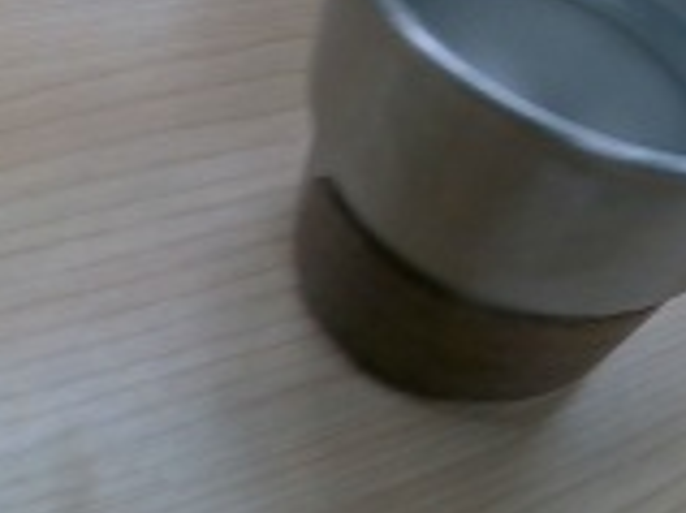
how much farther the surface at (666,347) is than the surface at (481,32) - 0.026 m.
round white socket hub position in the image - Not in this picture.
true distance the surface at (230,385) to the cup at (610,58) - 0.088 m.
